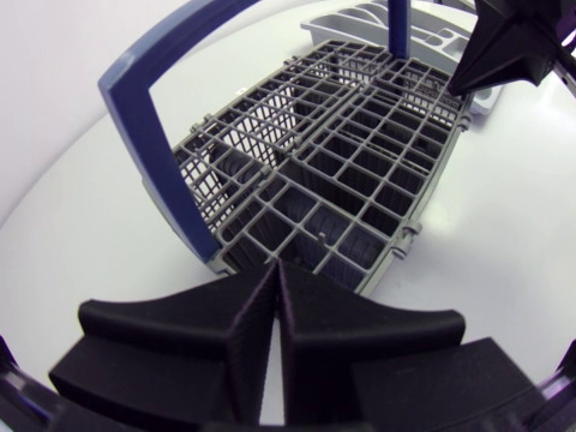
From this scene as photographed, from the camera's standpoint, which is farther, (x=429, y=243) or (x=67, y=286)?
(x=67, y=286)

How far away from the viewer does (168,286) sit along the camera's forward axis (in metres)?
0.245

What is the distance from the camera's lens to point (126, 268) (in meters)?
0.262

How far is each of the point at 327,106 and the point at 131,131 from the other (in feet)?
0.496

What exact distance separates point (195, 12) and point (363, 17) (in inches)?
21.56

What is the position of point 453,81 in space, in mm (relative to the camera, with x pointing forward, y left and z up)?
(151, -119, 94)

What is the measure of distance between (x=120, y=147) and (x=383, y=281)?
43.0 cm

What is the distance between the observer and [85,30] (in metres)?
0.321

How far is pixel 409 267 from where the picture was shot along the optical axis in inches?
8.73

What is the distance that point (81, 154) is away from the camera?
1.310 ft

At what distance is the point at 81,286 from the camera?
0.256 m

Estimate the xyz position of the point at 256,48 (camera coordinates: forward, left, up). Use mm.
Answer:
(488, 67, 347)

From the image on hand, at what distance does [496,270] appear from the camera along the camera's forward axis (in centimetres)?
20.0

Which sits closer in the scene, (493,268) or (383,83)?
(383,83)

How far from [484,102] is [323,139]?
0.907ft

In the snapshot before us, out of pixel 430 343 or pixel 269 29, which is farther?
pixel 269 29

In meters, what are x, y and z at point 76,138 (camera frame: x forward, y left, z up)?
(0.441, 0.460, 0.158)

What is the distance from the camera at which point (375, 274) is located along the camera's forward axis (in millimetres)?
112

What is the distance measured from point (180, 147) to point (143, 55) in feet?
0.399

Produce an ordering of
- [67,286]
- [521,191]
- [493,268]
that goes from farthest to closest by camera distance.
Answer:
[67,286] > [521,191] > [493,268]

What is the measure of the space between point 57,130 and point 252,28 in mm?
528

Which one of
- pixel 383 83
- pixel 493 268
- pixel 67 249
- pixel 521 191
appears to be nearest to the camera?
pixel 383 83

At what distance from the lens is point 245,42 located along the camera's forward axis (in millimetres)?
517
